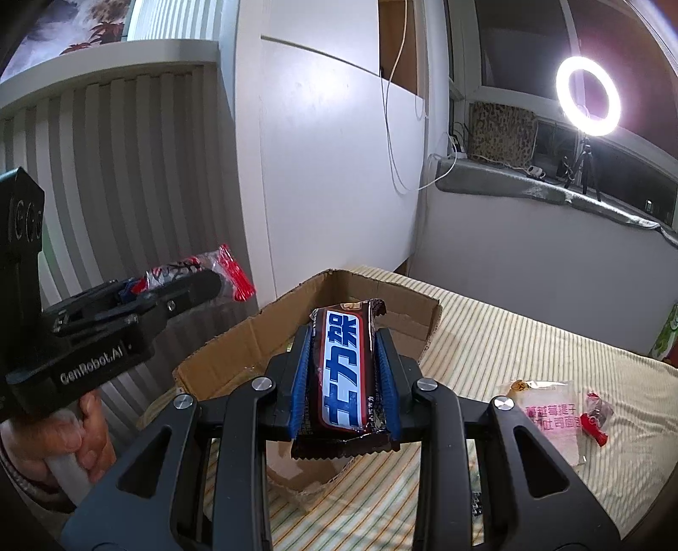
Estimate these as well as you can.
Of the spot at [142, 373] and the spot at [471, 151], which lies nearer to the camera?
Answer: the spot at [142, 373]
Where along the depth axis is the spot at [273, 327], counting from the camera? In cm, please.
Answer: 29.6 cm
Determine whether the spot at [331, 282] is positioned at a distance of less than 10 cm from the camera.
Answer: no
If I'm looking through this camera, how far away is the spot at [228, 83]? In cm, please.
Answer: 21.2 cm
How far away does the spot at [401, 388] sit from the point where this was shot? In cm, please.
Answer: 7.6 cm
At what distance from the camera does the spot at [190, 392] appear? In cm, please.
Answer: 19.7 cm
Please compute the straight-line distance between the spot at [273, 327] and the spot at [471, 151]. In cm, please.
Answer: 137.0 cm
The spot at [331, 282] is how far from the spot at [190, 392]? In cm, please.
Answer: 23.4 cm
